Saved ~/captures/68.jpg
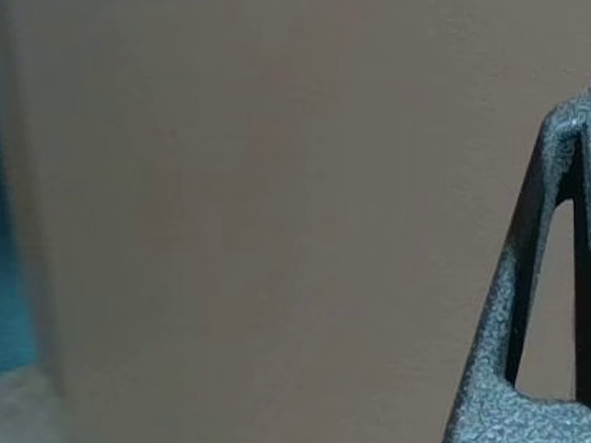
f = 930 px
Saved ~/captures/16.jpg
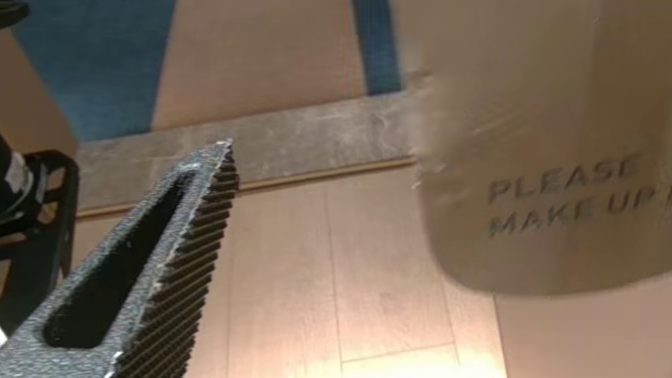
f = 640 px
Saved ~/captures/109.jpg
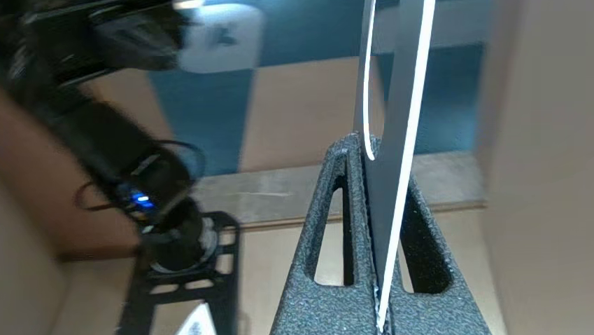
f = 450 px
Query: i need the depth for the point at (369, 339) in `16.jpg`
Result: I'd estimate 1130 millimetres.
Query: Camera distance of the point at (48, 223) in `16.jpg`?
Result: 688 millimetres or so.
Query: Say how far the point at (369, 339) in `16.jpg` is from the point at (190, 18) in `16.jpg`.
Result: About 1267 millimetres apart.
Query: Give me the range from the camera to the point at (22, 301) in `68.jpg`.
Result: Estimated at 1590 millimetres.
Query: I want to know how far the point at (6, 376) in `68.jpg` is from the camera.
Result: Roughly 1434 millimetres.
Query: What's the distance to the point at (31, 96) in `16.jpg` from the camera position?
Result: It's roughly 1465 millimetres from the lens.
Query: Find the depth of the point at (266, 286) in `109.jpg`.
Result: It's 1208 millimetres away.
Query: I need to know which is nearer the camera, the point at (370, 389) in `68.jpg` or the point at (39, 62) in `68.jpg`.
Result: The point at (370, 389) in `68.jpg`, it seems.
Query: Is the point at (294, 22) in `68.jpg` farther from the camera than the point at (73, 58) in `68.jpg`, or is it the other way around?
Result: The point at (73, 58) in `68.jpg` is further away.
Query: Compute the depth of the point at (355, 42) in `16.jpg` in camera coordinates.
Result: Estimated at 1772 millimetres.
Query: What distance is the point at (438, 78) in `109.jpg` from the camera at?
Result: It's roughly 1832 millimetres from the lens.
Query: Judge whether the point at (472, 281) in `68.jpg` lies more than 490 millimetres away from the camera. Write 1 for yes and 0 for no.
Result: 0
